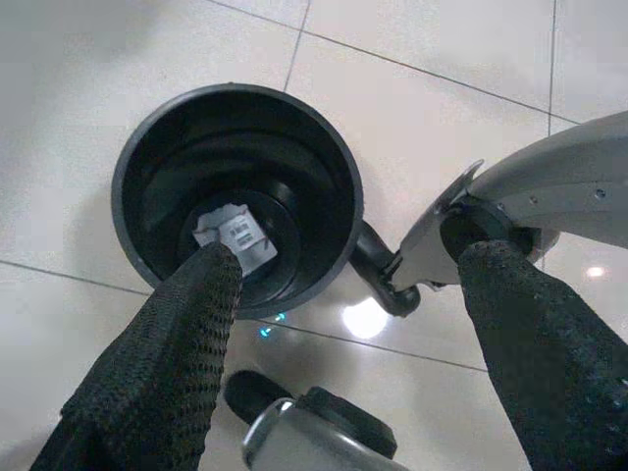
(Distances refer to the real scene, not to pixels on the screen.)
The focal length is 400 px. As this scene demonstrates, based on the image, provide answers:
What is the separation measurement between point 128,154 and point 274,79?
15.13 inches

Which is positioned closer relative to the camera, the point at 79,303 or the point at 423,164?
the point at 79,303

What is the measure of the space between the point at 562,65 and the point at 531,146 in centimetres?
78.6

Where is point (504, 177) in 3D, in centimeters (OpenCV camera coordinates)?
(15.0, -4.5, 31.2)

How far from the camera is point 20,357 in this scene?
530 millimetres

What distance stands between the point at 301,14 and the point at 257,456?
0.756 m

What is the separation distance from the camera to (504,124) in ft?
2.649

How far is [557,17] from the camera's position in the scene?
925mm

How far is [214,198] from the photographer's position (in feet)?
2.091

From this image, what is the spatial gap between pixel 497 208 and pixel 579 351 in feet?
0.945

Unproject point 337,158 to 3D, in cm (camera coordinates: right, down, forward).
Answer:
(2.5, -8.8, 46.4)

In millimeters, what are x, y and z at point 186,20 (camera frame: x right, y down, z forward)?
(-230, -381, 700)

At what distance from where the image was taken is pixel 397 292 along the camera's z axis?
650 millimetres

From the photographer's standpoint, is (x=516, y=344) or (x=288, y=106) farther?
(x=288, y=106)

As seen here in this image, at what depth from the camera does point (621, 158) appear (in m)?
0.219

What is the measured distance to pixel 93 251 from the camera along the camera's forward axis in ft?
1.903

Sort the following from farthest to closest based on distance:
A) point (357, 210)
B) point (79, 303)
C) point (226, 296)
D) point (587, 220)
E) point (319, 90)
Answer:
point (319, 90) → point (79, 303) → point (357, 210) → point (587, 220) → point (226, 296)

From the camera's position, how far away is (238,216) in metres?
0.638

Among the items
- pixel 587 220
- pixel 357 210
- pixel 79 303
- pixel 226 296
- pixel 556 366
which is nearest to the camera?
pixel 556 366

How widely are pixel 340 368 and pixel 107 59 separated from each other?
0.633 metres

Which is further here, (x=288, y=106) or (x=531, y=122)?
(x=531, y=122)

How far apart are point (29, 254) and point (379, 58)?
68.4 cm

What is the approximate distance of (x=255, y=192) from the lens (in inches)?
25.39
